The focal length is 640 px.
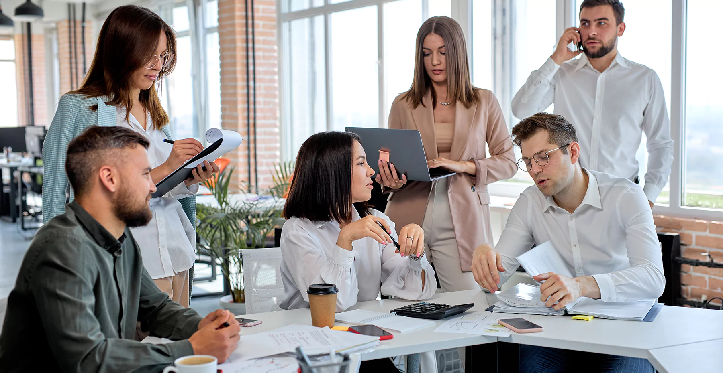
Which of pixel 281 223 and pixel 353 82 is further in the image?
pixel 353 82

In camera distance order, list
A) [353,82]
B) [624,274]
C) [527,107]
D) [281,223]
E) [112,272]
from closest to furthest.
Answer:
[112,272] → [624,274] → [527,107] → [281,223] → [353,82]

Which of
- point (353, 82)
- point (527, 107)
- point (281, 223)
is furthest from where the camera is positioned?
point (353, 82)

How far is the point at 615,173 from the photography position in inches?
119

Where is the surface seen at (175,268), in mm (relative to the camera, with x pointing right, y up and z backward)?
(-649, -288, -2219)

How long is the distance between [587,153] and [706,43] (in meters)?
1.27

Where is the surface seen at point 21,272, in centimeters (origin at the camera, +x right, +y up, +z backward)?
(-69, -17, -129)

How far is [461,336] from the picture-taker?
1.71 meters

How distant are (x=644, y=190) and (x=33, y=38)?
45.9ft

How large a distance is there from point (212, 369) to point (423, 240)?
1289 mm

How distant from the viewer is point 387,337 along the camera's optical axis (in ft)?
5.52

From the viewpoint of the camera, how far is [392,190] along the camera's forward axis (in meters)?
2.84

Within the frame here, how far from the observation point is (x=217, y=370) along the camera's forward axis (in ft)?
4.65

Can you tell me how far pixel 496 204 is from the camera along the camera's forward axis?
4477mm

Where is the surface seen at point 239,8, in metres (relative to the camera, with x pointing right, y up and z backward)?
(-1.32, 1.93, -6.88)

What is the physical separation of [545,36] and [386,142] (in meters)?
2.54

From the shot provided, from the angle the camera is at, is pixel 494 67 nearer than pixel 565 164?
No

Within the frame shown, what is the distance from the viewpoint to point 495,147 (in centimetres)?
289

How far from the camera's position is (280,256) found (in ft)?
8.16

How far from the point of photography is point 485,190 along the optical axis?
2.83 metres

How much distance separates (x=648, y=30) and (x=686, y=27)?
0.23 metres

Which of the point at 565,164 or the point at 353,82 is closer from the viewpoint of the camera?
the point at 565,164

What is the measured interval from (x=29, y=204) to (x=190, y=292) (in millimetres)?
10126
